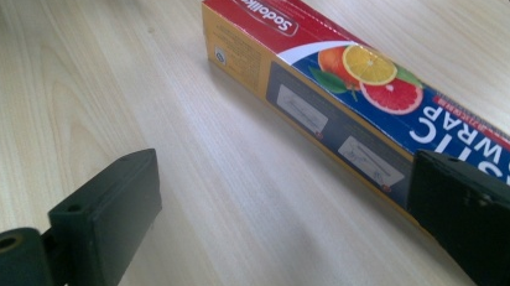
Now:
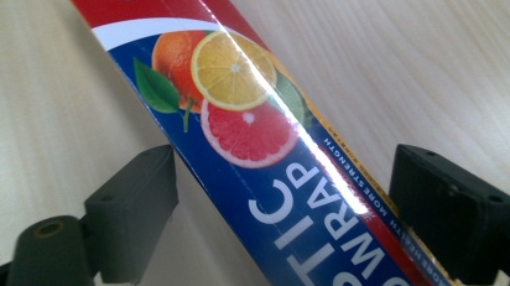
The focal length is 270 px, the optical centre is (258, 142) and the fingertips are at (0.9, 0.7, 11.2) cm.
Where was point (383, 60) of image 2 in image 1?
[419, 66]
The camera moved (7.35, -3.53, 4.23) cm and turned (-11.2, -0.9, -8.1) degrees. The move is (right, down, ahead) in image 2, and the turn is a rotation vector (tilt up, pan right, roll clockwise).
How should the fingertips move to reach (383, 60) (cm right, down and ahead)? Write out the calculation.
Same point in image 1: (419, 66)
Lens distortion: small
With the camera's turn undone = (419, 66) rotated by (11.2, 0.9, 8.1) degrees = (450, 31)
Disparity in x = 450 - 383 = 67 px
Pixels from centre = 450 - 258 = 192 px
Depth = (focal length * move right - pixels from centre * move ahead) / disparity = (270 * 7.35 - 192 * 4.23) / 67 = (1984.5 - 812.16) / 67 = 1172.34 / 67 = 17.5 cm
Right of the camera = (x - centre x) * depth / focal length = (383 - 258) * 17.5 / 270 = 8.1 cm
Down from the camera = (y - centre y) * depth / focal length = (60 - 142) * 17.5 / 270 = -5.3 cm
Offset = (right, down, depth) - fingertips = (8.1, -5.3, 17.5) - (0.9, 0.7, 11.2) = (7.2, -6.0, 6.3) cm
Would the fingertips close on that exact spot? no
